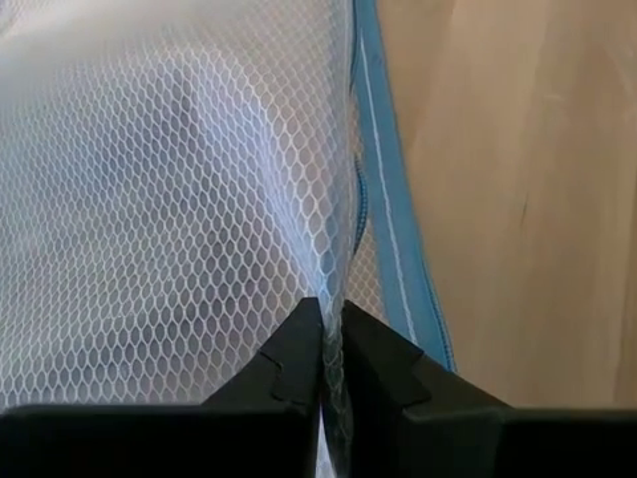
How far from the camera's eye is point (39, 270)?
6.78 inches

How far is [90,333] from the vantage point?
0.156m

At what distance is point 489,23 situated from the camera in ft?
0.739

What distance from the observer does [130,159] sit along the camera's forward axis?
0.592ft

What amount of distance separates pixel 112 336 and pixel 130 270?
0.087ft

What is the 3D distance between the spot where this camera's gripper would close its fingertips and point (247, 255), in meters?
0.054

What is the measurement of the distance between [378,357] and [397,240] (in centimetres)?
11.1

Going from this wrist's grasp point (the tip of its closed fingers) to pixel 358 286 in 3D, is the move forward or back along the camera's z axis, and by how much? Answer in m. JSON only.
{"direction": "forward", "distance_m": 0.063}

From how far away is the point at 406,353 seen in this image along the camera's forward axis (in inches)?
2.93

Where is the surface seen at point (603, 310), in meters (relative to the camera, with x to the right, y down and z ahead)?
(0.108, 0.027, 0.171)

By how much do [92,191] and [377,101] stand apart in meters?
0.136

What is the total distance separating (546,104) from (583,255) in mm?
74

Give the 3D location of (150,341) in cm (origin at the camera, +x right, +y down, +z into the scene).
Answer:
(-6.2, 3.8, 15.3)

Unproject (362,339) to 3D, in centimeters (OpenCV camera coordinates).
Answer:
(0.8, 1.9, 8.1)

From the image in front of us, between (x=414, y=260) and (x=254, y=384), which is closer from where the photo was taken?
(x=254, y=384)

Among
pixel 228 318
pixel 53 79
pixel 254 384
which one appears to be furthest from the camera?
pixel 53 79

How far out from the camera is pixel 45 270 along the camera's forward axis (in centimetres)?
17.2

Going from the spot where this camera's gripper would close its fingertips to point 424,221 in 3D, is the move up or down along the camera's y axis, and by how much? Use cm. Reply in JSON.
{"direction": "up", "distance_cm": 2.8}

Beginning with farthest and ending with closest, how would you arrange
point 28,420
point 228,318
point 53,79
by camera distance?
1. point 53,79
2. point 228,318
3. point 28,420

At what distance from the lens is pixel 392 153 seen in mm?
195

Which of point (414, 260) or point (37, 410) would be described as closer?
point (37, 410)

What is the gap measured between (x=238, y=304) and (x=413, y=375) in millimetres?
95

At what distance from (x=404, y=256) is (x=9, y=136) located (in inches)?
7.62

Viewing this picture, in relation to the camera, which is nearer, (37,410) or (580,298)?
(37,410)

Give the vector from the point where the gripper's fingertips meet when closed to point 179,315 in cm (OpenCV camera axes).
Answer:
(-5.3, 0.8, 4.5)

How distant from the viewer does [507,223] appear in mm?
185

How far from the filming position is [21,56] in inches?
8.38
